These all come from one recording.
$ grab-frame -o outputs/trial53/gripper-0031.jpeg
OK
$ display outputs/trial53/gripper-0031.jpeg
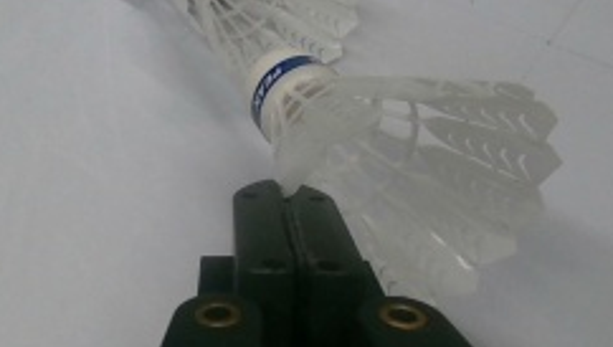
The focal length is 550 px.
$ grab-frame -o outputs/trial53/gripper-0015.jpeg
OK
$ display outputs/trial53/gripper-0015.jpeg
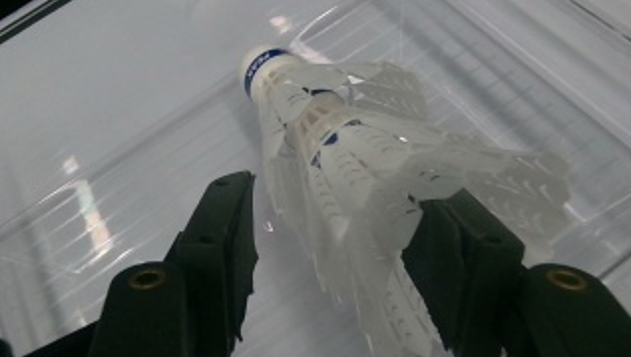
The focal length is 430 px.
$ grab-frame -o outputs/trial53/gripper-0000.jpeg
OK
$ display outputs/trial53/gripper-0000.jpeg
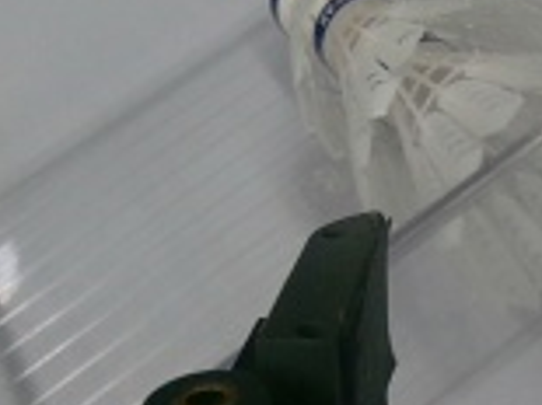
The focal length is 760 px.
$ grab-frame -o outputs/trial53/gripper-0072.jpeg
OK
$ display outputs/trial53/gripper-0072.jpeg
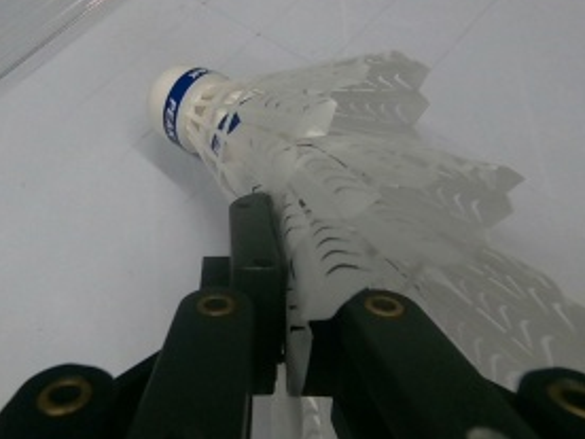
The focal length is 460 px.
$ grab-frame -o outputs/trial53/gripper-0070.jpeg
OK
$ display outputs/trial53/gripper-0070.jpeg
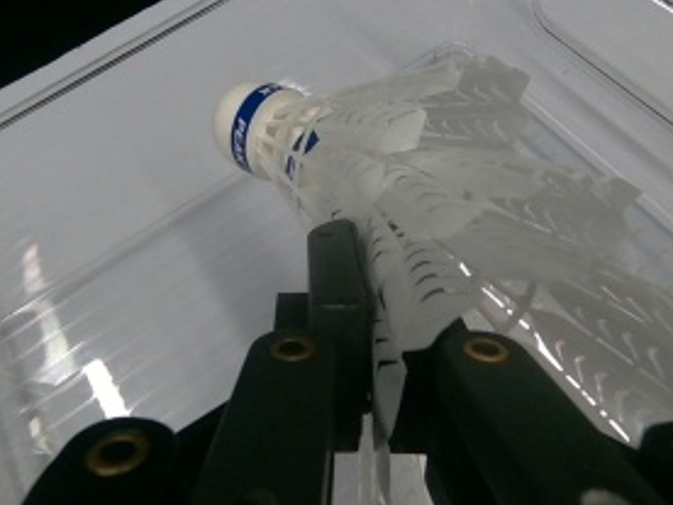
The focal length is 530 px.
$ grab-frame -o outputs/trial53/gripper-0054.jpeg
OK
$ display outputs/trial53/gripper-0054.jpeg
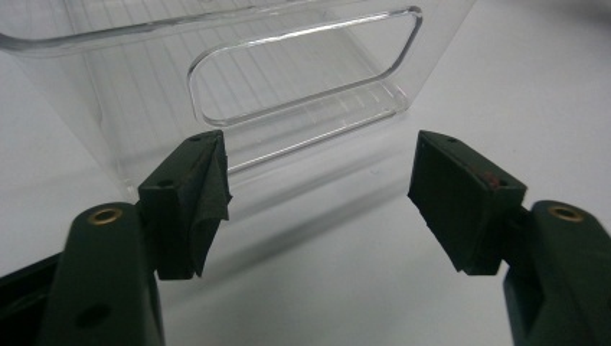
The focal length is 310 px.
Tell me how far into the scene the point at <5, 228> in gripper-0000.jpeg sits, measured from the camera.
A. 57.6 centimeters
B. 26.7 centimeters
B.
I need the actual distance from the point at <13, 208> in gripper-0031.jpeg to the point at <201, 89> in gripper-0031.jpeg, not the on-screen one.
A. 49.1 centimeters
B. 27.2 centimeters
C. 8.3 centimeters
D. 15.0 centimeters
C.
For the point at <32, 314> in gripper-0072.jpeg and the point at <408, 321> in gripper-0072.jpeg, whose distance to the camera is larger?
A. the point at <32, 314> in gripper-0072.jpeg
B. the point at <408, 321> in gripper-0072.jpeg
A.
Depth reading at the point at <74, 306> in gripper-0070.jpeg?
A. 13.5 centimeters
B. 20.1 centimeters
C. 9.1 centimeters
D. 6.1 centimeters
B.
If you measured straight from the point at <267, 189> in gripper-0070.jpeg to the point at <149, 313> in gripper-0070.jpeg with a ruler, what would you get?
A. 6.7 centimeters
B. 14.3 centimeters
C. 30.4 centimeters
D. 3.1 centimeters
A.
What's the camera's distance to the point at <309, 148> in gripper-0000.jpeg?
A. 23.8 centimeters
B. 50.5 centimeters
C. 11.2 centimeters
A.
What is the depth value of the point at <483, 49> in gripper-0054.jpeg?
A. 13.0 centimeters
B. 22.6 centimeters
B.
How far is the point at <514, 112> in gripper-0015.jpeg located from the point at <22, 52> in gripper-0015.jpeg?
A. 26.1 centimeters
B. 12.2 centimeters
A.
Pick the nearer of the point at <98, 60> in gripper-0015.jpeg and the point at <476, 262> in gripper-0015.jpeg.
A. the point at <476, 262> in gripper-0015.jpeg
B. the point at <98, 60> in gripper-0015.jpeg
A.
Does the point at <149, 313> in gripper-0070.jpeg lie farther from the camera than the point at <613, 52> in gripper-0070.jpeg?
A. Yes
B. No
B.
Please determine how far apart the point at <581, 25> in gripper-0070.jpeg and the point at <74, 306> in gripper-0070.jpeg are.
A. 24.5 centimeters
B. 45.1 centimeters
A.
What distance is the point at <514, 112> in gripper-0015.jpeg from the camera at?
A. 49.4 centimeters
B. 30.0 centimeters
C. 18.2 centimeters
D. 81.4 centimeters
C.
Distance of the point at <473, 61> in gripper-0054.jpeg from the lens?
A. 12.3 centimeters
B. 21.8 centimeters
B.
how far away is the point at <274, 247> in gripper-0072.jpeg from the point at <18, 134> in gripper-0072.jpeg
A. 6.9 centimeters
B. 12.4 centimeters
B.
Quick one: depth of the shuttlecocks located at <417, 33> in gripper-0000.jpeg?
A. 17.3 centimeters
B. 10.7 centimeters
A.
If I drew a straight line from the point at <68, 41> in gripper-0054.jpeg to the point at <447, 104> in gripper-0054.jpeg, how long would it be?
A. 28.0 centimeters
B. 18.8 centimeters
B.
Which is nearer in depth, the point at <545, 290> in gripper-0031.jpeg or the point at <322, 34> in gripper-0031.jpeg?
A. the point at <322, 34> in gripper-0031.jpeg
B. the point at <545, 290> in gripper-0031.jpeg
B.
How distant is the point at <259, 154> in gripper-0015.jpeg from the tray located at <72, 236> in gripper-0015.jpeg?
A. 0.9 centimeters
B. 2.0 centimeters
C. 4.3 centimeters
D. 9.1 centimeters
D.
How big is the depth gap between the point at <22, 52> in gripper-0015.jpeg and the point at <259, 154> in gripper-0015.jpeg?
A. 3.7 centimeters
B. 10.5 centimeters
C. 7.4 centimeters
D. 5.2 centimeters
D.
